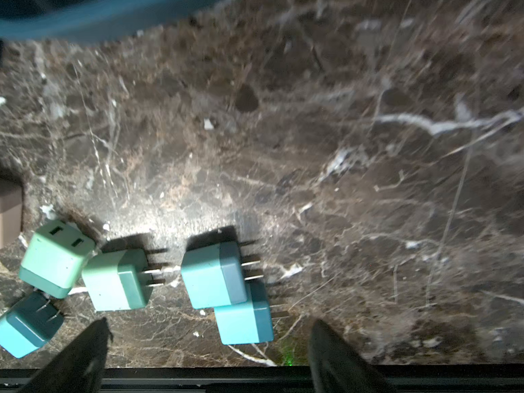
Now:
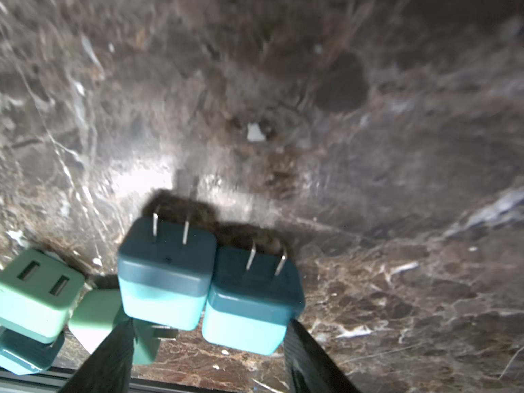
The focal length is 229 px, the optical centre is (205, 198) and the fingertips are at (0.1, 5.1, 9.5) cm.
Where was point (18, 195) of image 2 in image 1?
[58, 174]
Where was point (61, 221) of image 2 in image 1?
[85, 193]
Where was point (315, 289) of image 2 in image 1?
[258, 233]
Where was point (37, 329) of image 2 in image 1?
[55, 280]
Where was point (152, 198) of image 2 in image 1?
[150, 169]
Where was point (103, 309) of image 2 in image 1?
[109, 258]
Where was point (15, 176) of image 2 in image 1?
[60, 160]
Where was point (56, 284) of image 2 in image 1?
[75, 242]
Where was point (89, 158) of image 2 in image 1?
[112, 144]
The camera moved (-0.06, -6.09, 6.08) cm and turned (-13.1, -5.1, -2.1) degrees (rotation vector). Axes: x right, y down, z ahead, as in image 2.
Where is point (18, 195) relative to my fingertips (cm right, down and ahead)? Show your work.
In image 1: (58, 174)
Lens distortion: small
Without the rotation = (58, 174) rotated by (13.1, 5.1, 2.1) degrees = (80, 116)
Parallax in y = 116 - 195 = -79 px
Pixels from centre = 116 - 198 = -82 px
Depth = (focal length * move down - pixels from centre * move ahead) / parallax = (229 * (-6.09) - (-82) * 6.08) / (-79) = (-1394.61 - (-498.56)) / (-79) = -896.05 / (-79) = 11.3 cm
Right of the camera = (x - centre x) * depth / focal length = (18 - 205) * 11.3 / 229 = -9.2 cm
Down from the camera = (y - centre y) * depth / focal length = (195 - 198) * 11.3 / 229 = -0.1 cm
Offset = (right, down, depth) - fingertips = (-9.2, -0.1, 11.3) - (0.1, 5.1, 9.5) = (-9.3, -5.2, 1.8) cm
Would closing now pinch that exact spot? no
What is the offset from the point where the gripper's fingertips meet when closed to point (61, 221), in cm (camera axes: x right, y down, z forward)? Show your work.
In image 1: (85, 193)
Lens distortion: small
Without the rotation = (85, 193) rotated by (13.1, 5.1, 2.1) degrees = (108, 137)
Parallax in y = 137 - 221 = -84 px
Pixels from centre = 137 - 198 = -61 px
Depth = (focal length * move down - pixels from centre * move ahead) / parallax = (229 * (-6.09) - (-61) * 6.08) / (-84) = (-1394.61 - (-370.88)) / (-84) = -1023.73 / (-84) = 12.2 cm
Right of the camera = (x - centre x) * depth / focal length = (61 - 205) * 12.2 / 229 = -7.7 cm
Down from the camera = (y - centre y) * depth / focal length = (221 - 198) * 12.2 / 229 = 1.2 cm
Offset = (right, down, depth) - fingertips = (-7.7, 1.2, 12.2) - (0.1, 5.1, 9.5) = (-7.8, -3.9, 2.7) cm
Would closing now pinch that exact spot? no
